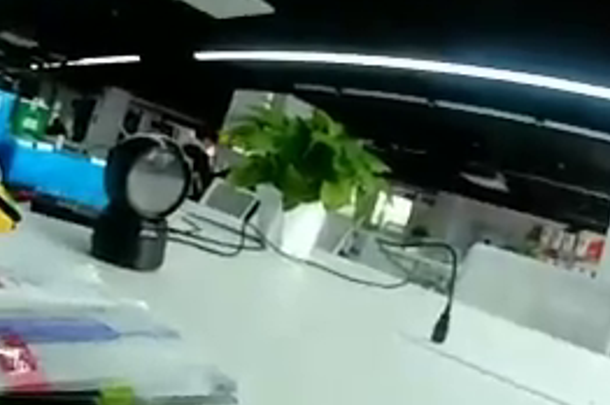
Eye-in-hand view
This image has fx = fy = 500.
(1) Would a left-to-right scan of this photo reach the green plant at 301,159 before the packet at 45,340?
Solution: no
(2) If a robot misplaced the scanner at 140,196 onto the green plant at 301,159's location, which direction in the image fixes it, left or right?
Solution: left
(3) Is the claim 'the green plant at 301,159 is nearer the camera than the scanner at 140,196' true?
Solution: no
(4) If this photo were turned upside down, which would then appear higher in it: the packet at 45,340 or the green plant at 301,159?
Solution: the packet
(5) Suppose one were moved onto the camera's line of sight to the other, both keeping their distances. Which of the scanner at 140,196 or the green plant at 301,159 would do the blocking?
Solution: the scanner
(6) To look directly at the scanner at 140,196, should a person sharing the camera's viewpoint turn left or right?
Solution: left
